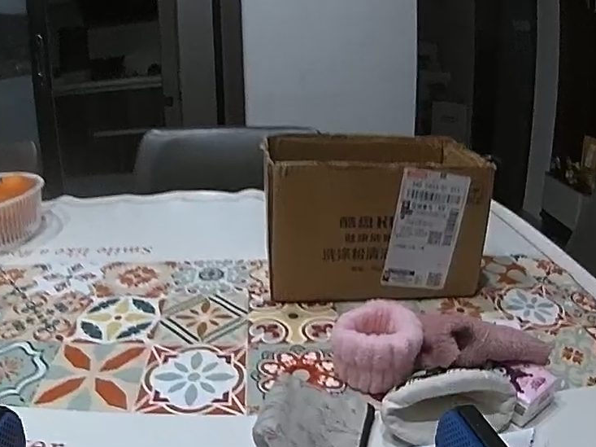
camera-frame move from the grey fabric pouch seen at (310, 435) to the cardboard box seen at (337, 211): 2 in to the right, 7 in up and 6 in forward
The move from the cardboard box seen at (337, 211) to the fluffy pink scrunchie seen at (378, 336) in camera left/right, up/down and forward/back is 0 in to the right, 4 in down and 4 in back.
